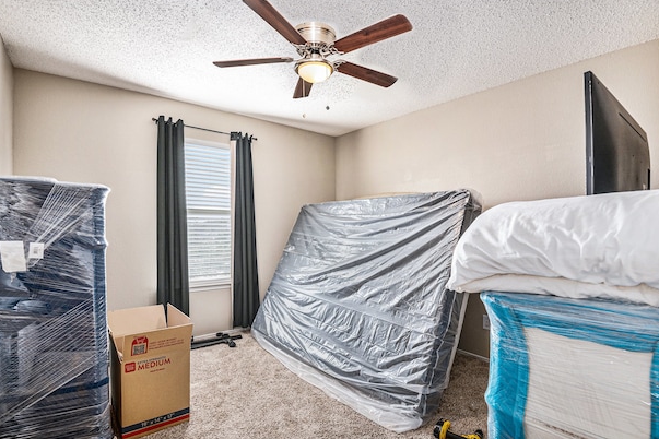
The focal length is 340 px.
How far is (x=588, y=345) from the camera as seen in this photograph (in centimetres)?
99

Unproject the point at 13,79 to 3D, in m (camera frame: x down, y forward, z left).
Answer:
(-1.11, 2.63, 2.49)

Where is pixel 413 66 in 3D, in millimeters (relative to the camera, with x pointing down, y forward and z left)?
(-1189, 2619, -651)

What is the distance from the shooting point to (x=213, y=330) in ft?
11.7

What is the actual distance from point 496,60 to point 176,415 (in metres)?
3.30

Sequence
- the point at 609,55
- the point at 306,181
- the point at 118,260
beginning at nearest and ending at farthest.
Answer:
1. the point at 609,55
2. the point at 118,260
3. the point at 306,181

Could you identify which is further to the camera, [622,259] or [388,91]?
[388,91]

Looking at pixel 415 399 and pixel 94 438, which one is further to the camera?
pixel 415 399

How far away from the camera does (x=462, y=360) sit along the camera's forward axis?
2994 mm

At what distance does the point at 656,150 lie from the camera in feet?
7.47

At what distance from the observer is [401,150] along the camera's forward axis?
3837 millimetres

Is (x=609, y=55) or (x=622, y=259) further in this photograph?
(x=609, y=55)

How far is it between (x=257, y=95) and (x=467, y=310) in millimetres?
2846

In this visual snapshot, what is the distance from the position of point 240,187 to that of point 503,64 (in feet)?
8.90

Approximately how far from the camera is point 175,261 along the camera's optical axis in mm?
3262

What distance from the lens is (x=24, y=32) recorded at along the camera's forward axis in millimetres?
2169

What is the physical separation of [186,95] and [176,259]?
1.59 m

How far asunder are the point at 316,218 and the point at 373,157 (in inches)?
43.1

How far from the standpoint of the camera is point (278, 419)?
6.82 ft

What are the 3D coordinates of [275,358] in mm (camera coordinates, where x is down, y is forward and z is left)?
(1246, 2986, 480)

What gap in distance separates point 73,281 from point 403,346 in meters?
1.97

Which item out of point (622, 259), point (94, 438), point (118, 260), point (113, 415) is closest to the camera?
point (622, 259)

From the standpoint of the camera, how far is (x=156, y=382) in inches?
78.1
